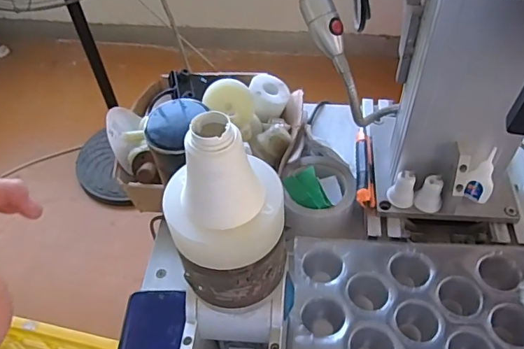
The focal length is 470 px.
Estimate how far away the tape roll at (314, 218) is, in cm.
58.8
